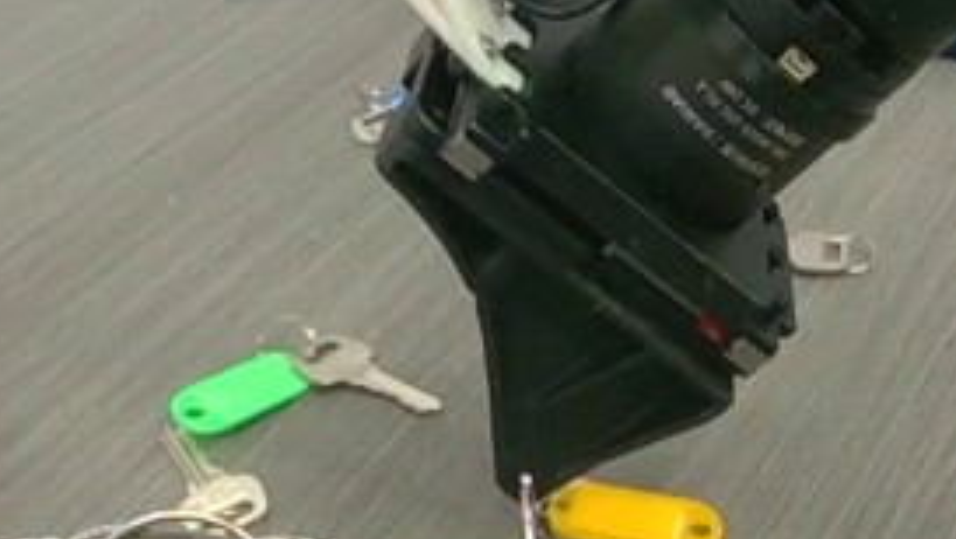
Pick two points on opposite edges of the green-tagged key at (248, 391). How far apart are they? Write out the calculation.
Actual span ≈ 4.1 cm
Endpoints: (180, 424), (300, 367)
Span in pixels = √((300 - 180)² + (424 - 367)²) = 133 px
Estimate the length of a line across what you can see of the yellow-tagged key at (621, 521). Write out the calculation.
Actual span ≈ 5.0 cm
Endpoints: (547, 509), (723, 538)
Span in pixels = √((723 - 547)² + (538 - 509)²) = 178 px
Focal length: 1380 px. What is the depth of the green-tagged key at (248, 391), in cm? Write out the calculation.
Distance from the camera = focal length × actual span / span in pixels = 1380 × 4.1 / 133 = 42.5 cm
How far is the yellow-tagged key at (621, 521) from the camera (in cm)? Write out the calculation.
Distance from the camera = focal length × actual span / span in pixels = 1380 × 5.0 / 178 = 38.8 cm
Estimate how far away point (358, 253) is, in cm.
48.6
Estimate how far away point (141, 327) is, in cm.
46.0
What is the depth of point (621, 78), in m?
0.273
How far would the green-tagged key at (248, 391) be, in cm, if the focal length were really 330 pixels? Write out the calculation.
Distance from the camera = focal length × actual span / span in pixels = 330 × 4.1 / 133 = 10.2 cm
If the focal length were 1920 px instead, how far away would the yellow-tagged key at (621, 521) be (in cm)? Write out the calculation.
Distance from the camera = focal length × actual span / span in pixels = 1920 × 5.0 / 178 = 53.9 cm
